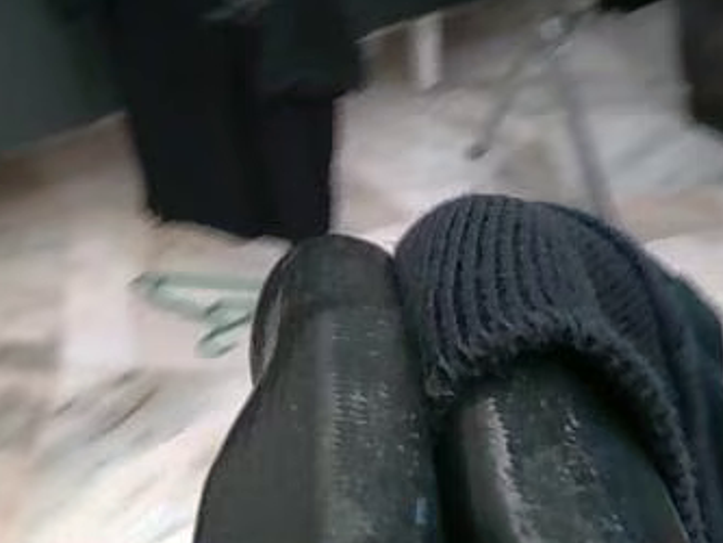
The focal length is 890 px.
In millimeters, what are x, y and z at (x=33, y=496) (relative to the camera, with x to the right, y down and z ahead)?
(-407, 278, 1099)

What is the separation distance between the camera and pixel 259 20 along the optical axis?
1004mm

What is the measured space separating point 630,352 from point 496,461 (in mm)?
15

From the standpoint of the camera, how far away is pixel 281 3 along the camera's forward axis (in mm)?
960

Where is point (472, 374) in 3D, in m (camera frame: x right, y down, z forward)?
(0.008, 0.007, 0.065)

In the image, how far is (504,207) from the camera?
0.278 feet

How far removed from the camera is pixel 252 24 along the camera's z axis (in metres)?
1.015

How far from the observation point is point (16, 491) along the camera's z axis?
1107 mm

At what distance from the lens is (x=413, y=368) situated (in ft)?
0.224

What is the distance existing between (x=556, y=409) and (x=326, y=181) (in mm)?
1092

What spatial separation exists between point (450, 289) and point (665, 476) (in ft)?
0.071

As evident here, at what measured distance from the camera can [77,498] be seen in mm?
1090

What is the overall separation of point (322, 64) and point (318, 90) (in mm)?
31

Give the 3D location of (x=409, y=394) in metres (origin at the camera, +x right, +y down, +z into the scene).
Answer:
(0.003, 0.009, 0.065)

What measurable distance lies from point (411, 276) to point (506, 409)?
0.75 inches

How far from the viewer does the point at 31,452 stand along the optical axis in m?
1.156

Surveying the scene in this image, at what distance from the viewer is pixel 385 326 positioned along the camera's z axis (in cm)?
7.0
